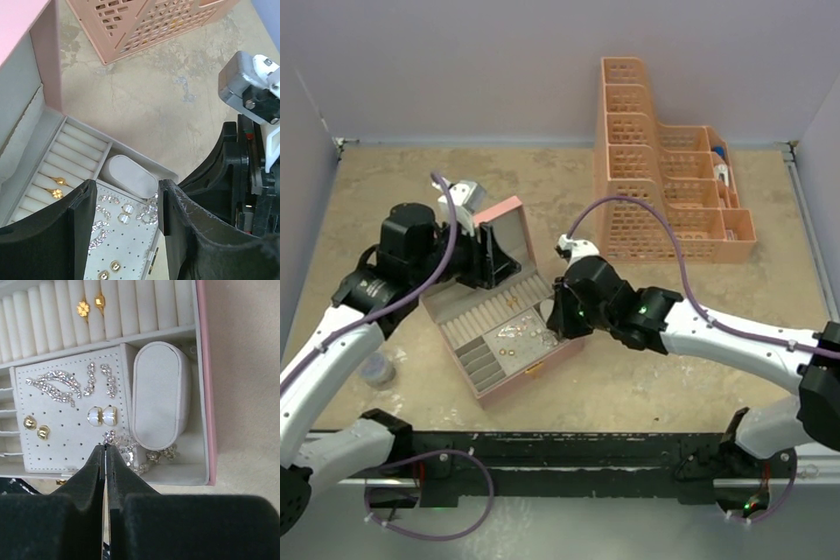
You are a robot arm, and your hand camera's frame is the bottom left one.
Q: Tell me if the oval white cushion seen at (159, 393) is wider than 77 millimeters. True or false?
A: False
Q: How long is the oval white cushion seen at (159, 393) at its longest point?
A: Approx. 71 millimeters
